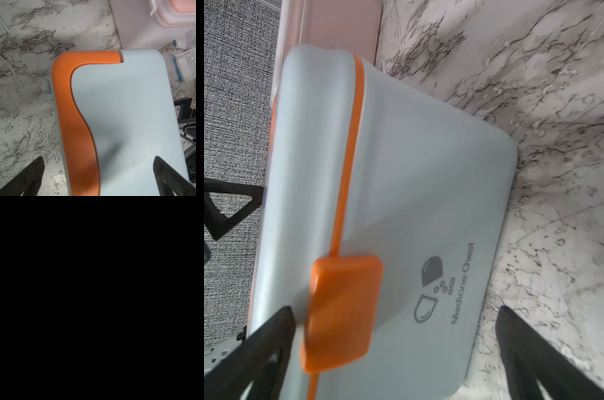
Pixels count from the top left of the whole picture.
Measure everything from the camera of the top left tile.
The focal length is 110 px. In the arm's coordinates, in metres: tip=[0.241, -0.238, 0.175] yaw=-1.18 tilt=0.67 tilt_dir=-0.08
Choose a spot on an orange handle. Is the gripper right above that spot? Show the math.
Orange handle: pixel (72, 110)
Spot straight below the gripper: (90, 155)
Error right in the picture ≈ -0.019 m
Error up in the picture ≈ 0.043 m
Picture right, in the arm's axes = (cos(yaw), sin(yaw)) = (cos(-1.18), sin(-1.18)) = (0.381, -0.925)
Picture up, in the arm's axes = (-sin(yaw), cos(yaw)) = (0.925, 0.381)
Move = error right * picture right + error up * picture up = -0.019 * (0.381, -0.925) + 0.043 * (0.925, 0.381) = (0.033, 0.034) m
Target = tip + move = (0.241, -0.238) + (0.033, 0.034) = (0.274, -0.204) m
Distance to move = sqrt(0.033^2 + 0.034^2) = 0.047 m
Lined up (within 0.02 m)? 0.047 >= 0.02, so no
